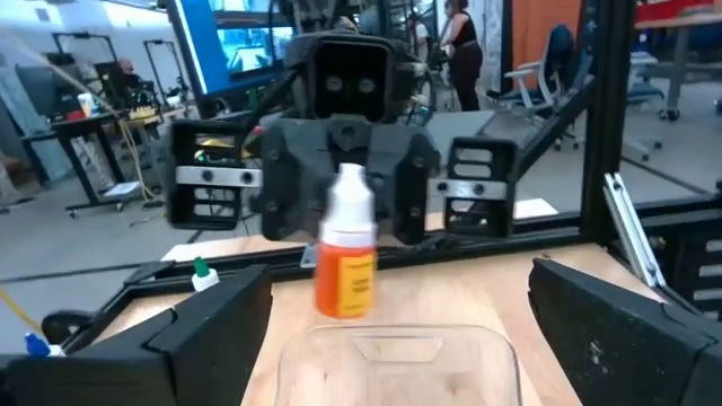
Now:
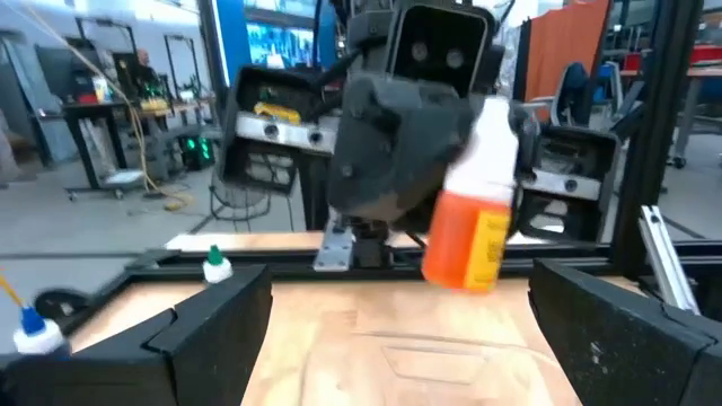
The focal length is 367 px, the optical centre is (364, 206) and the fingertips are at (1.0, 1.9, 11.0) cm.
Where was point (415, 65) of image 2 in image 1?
[334, 95]
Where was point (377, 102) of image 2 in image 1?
[286, 147]
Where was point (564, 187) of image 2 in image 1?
[473, 192]
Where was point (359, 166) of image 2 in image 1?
[282, 201]
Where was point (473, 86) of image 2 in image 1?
[390, 106]
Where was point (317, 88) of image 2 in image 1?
[247, 129]
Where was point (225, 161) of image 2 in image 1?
[171, 204]
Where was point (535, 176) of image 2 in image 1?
[446, 186]
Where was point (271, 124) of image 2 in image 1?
[206, 170]
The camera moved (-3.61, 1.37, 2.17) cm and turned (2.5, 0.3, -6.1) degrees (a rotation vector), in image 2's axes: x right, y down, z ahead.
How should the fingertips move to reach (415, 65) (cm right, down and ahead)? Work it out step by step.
Same point in image 1: (334, 95)
Lens distortion: small
With the camera's turn undone = (334, 95) rotated by (-2.5, -0.3, 6.1) degrees = (343, 110)
Disparity in x = 343 - 415 = -72 px
Pixels from centre = 343 - 364 = -21 px
Depth = (focal length × move right - pixels from centre × move ahead) / disparity = (367 × (-3.61) - (-21) × 2.17) / (-72) = (-1324.87 - (-45.57)) / (-72) = -1279.3 / (-72) = 17.8 cm
Right of the camera = (x - centre x) × depth / focal length = (415 - 364) × 17.8 / 367 = 2.5 cm
Down from the camera = (y - centre y) × depth / focal length = (65 - 206) × 17.8 / 367 = -6.8 cm
Offset = (right, down, depth) - fingertips = (2.5, -6.8, 17.8) - (1.0, 1.9, 11.0) = (1.5, -8.7, 6.8) cm
Would the fingertips close on that exact spot? no
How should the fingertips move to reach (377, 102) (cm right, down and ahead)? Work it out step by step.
Same point in image 1: (286, 147)
Lens distortion: small
With the camera's turn undone = (286, 147) rotated by (-2.5, -0.3, 6.1) degrees = (290, 155)
Disparity in x = 290 - 377 = -87 px
Pixels from centre = 290 - 364 = -74 px
Depth = (focal length × move right - pixels from centre × move ahead) / disparity = (367 × (-3.61) - (-74) × 2.17) / (-87) = (-1324.87 - (-160.58)) / (-87) = -1164.29 / (-87) = 13.4 cm
Right of the camera = (x - centre x) × depth / focal length = (377 - 364) × 13.4 / 367 = 0.5 cm
Down from the camera = (y - centre y) × depth / focal length = (102 - 206) × 13.4 / 367 = -3.8 cm
Offset = (right, down, depth) - fingertips = (0.5, -3.8, 13.4) - (1.0, 1.9, 11.0) = (-0.5, -5.7, 2.4) cm
Would the fingertips close on that exact spot? no
